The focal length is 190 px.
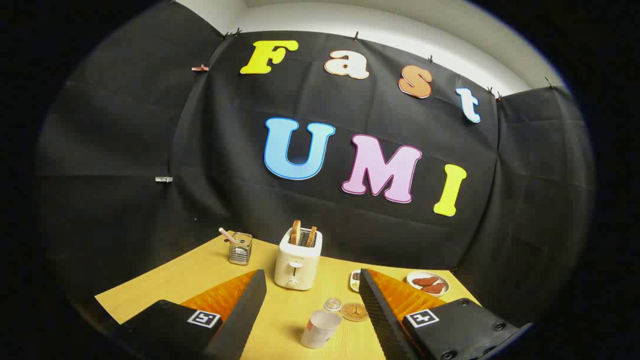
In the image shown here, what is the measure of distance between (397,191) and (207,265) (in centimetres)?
85.2

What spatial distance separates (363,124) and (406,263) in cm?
83.2

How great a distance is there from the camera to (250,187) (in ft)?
2.79

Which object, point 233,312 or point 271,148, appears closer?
point 233,312

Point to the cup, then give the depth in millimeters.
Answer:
[321,329], 225 millimeters

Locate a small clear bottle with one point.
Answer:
(332, 303)

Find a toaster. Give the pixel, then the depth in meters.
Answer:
[298, 259], 0.477 meters

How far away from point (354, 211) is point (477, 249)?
86.9 cm

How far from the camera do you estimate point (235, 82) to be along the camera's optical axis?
0.84m

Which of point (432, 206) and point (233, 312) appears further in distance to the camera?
point (432, 206)

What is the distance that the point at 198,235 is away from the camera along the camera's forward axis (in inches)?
33.44

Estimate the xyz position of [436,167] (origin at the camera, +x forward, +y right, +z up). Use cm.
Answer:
(85.6, 59.0, 8.2)

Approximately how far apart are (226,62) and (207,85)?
0.20 meters

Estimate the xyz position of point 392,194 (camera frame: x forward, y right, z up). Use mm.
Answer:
(853, 335, -72)

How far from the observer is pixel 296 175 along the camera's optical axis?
0.86m

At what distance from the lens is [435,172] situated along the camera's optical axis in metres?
0.86

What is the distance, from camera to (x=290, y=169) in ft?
2.81

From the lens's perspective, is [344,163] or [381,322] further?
[344,163]

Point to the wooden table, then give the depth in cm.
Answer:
(169, 280), 34.5 cm

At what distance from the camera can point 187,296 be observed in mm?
314

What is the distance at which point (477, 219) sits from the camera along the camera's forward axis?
86.8cm

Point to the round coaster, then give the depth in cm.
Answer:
[355,311], 41.1 cm
